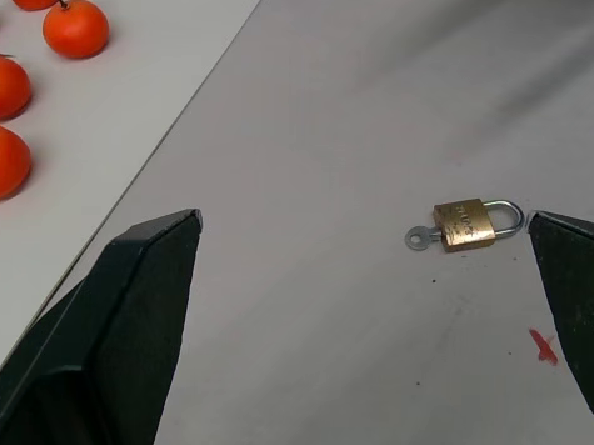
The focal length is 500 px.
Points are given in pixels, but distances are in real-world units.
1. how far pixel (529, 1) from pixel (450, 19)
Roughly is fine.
6 centimeters
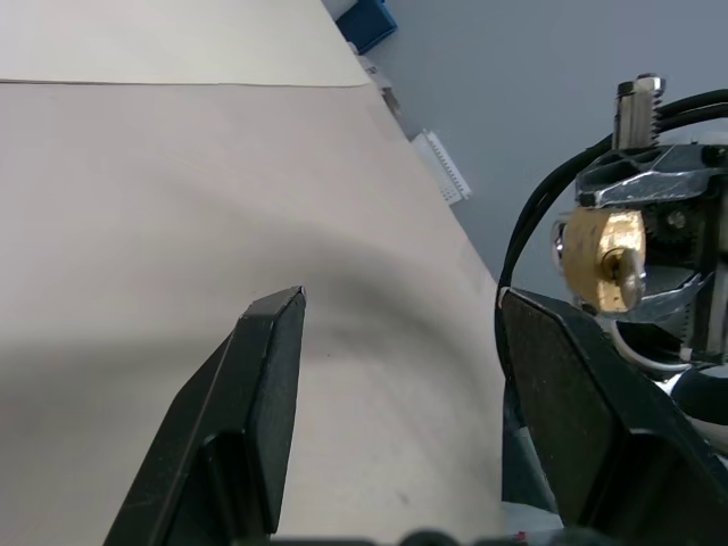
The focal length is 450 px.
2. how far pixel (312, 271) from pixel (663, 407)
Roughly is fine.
23 centimeters
